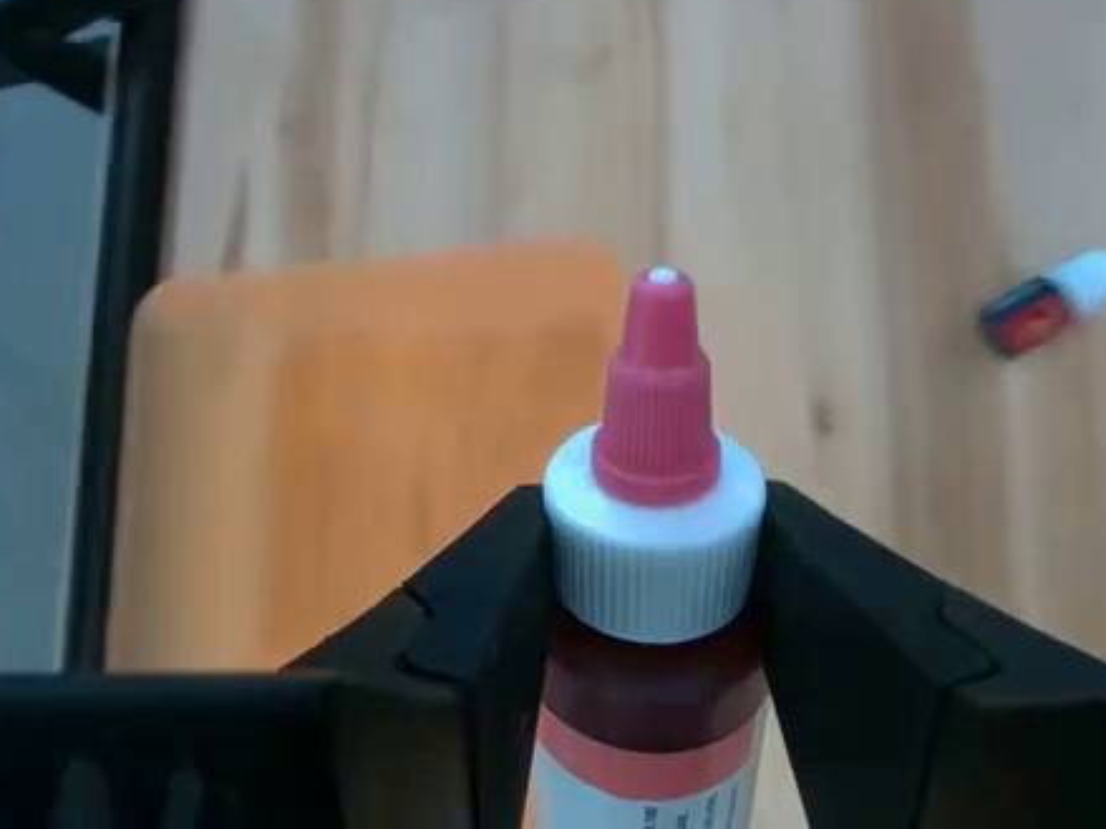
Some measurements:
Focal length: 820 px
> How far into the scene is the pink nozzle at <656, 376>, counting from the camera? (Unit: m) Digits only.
0.088
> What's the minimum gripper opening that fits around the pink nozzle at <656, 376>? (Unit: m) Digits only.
0.012
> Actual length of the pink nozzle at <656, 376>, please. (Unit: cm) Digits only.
2.7
